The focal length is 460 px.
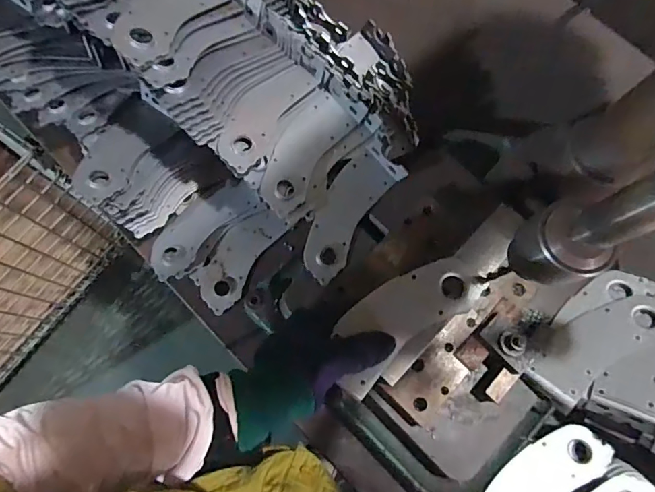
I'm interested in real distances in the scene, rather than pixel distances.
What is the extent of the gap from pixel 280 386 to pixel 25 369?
112.1cm

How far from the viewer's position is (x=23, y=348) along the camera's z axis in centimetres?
114.4

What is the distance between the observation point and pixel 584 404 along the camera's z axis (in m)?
0.526

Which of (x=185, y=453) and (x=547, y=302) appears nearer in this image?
(x=185, y=453)

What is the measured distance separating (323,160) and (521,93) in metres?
0.350

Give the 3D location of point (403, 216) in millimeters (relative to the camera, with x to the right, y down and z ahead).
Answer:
(94, -37, 570)

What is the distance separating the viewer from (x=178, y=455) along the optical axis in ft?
1.160

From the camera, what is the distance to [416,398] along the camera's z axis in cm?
52.0

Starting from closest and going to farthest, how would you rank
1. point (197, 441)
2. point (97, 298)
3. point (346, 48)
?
1. point (197, 441)
2. point (346, 48)
3. point (97, 298)

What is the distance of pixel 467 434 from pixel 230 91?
475mm

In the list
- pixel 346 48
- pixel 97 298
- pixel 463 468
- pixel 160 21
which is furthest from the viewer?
pixel 97 298

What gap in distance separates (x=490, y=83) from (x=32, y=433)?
72.4 cm

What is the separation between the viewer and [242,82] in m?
0.528

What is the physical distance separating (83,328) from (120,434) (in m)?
1.075

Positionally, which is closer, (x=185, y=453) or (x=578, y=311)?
(x=185, y=453)

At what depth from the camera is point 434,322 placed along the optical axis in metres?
0.443

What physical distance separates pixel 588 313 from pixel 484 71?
39.9cm

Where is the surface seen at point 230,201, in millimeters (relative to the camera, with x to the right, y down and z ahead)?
(-135, -62, 635)

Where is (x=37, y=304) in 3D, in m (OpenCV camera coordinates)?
(-0.712, 0.144, 1.106)

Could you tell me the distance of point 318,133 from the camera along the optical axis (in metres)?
0.574

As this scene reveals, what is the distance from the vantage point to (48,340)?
1.224 metres

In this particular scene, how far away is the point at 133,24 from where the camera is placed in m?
0.444

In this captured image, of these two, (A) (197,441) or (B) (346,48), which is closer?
(A) (197,441)
